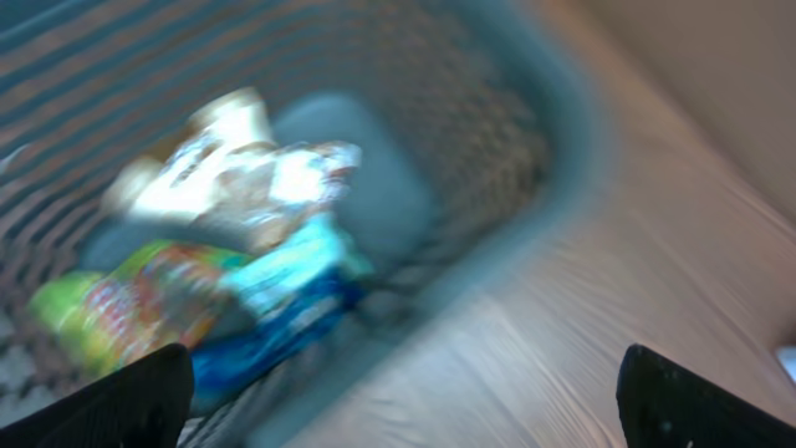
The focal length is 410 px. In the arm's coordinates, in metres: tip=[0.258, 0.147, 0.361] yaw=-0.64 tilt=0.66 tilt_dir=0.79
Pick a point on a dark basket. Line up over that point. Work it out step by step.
Dark basket: pixel (432, 80)
Spot straight below the gripper: (364, 321)
Gap right in the picture ≈ 0.072 m
Gap up in the picture ≈ 0.277 m
Picture right, in the arm's axes = (cos(yaw), sin(yaw)) = (cos(-0.64), sin(-0.64)) = (0.802, -0.597)
Picture up, in the arm's axes = (-sin(yaw), cos(yaw)) = (0.597, 0.802)
Move = gap right × picture right + gap up × picture up = 0.072 × (0.802, -0.597) + 0.277 × (0.597, 0.802) = (0.223, 0.179) m
New position = tip + move = (0.258, 0.147) + (0.223, 0.179) = (0.481, 0.326) m
Distance to move = √(0.223² + 0.179²) = 0.286 m
Already lined up (within 0.02 m)? 0.286 ≥ 0.02, so no
